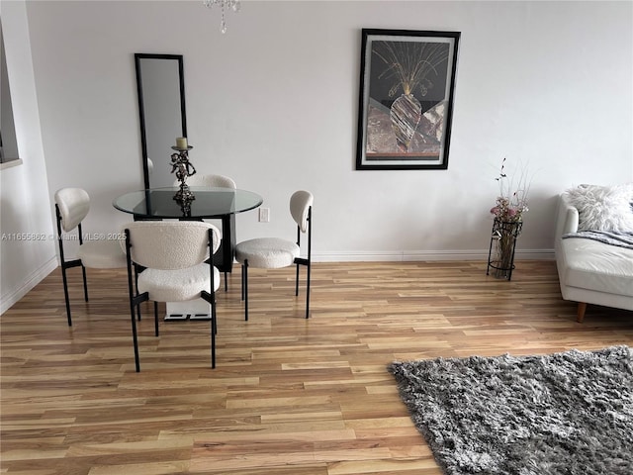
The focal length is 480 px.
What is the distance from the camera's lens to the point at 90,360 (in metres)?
2.66

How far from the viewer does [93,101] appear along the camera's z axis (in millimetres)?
3826

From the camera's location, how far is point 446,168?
428 cm

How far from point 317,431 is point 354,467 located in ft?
0.84

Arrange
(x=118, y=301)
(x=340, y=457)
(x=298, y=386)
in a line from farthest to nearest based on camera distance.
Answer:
(x=118, y=301)
(x=298, y=386)
(x=340, y=457)

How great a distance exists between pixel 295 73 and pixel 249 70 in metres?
0.37

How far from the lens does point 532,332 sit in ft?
10.3

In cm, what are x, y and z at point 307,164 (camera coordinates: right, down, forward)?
(-8, -63, 414)

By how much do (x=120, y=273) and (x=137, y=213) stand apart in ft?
4.56

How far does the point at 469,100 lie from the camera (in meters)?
4.14

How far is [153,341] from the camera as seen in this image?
9.45 ft

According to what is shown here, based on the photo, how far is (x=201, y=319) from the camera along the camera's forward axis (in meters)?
3.18

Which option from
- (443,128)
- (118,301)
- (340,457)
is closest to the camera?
(340,457)

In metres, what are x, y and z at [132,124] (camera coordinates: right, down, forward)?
(-1.49, -0.91, 3.89)

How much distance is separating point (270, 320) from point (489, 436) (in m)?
1.57

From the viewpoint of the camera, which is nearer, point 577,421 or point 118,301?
point 577,421

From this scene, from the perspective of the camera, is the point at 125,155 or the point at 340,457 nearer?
the point at 340,457

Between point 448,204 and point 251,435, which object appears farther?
point 448,204

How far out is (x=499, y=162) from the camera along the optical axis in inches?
170

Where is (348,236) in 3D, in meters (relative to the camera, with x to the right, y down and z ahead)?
(0.29, -0.01, 4.37)

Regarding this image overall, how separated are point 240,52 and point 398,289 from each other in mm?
2258

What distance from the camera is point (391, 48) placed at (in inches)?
155

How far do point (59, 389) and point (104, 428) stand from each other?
445mm
